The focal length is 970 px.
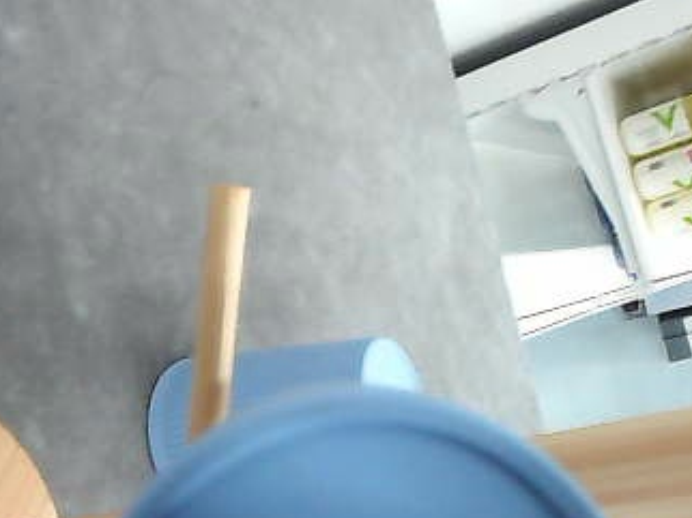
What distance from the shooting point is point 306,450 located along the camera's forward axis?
92 millimetres

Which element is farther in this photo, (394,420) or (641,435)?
(641,435)

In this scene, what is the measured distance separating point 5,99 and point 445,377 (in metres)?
0.420

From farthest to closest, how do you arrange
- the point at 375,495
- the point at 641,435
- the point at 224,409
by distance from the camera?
the point at 224,409 > the point at 641,435 > the point at 375,495

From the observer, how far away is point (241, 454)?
3.62 inches

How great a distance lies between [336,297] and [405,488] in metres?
0.547

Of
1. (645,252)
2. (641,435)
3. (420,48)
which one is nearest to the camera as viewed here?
(641,435)

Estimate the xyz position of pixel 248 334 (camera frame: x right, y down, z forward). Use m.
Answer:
(-0.054, 0.042, 0.541)

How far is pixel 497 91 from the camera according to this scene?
5.588ft

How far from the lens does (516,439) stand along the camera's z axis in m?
0.094

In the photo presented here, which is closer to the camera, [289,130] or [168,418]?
[168,418]

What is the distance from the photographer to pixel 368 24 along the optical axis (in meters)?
0.809

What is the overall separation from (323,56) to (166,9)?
181 millimetres

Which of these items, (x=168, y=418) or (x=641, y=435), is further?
(x=168, y=418)

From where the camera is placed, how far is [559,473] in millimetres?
94

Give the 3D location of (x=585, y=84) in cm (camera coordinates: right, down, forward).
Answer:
(39.7, -28.7, 164.6)

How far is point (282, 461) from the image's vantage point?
3.62 inches

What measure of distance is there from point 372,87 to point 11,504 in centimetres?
50.4

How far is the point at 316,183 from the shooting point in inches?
25.99

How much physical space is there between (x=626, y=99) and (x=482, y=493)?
5.678 feet

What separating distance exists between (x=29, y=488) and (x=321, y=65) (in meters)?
0.430

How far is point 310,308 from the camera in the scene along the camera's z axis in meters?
0.605

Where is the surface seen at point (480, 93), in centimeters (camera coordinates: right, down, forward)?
(23.3, -28.5, 171.9)
